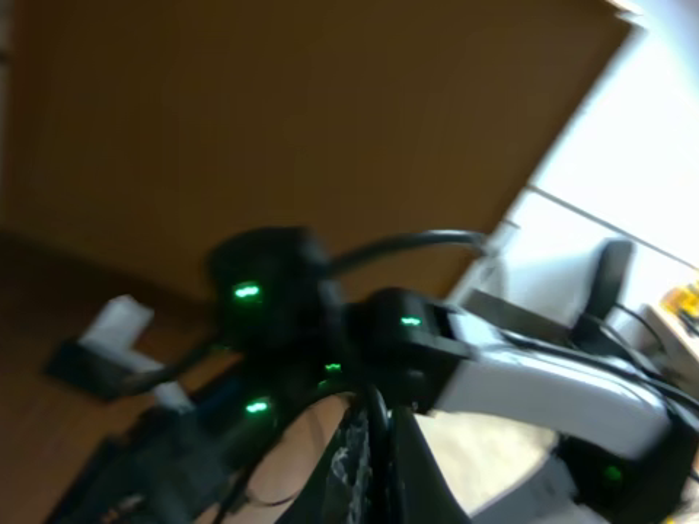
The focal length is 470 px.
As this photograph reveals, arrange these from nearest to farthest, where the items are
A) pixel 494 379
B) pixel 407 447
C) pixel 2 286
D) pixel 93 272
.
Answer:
pixel 407 447 < pixel 494 379 < pixel 2 286 < pixel 93 272

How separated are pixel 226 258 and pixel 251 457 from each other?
12.1 cm

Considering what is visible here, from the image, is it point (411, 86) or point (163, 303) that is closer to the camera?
point (411, 86)

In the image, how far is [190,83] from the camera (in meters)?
0.782

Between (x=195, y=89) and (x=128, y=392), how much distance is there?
633 mm

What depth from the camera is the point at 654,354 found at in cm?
269.5

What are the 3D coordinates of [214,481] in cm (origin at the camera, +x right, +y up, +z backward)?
(-7.0, -11.4, -25.2)

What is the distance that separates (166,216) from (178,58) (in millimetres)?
277

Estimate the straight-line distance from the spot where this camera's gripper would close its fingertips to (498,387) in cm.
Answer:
25.4

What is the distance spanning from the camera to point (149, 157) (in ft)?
2.773

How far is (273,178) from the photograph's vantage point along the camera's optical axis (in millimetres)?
848

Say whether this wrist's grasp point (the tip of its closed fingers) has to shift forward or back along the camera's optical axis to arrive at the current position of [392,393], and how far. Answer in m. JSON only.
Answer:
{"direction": "forward", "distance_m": 0.205}

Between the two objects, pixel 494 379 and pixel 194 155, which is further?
pixel 194 155

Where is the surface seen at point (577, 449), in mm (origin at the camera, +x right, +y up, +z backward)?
(204, -168, -406)

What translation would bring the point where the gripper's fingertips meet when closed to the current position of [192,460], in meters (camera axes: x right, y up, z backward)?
(-0.087, -0.068, -0.154)

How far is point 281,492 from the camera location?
0.691 meters

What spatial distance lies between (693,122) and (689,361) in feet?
4.269

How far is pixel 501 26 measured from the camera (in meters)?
0.700

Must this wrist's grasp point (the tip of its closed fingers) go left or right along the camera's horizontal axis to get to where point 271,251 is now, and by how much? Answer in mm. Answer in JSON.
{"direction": "left", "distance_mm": 53}

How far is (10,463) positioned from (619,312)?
9.010 feet

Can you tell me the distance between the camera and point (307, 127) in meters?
0.801

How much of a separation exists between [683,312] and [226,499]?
3.323 metres

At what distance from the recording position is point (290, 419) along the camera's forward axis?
0.305m

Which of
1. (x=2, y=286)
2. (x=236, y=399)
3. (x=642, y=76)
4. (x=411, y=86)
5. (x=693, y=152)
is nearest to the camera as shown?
(x=236, y=399)

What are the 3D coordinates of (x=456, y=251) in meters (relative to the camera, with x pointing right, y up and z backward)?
(0.206, 0.021, -0.898)

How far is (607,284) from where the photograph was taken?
244.4cm

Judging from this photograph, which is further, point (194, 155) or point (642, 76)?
point (642, 76)
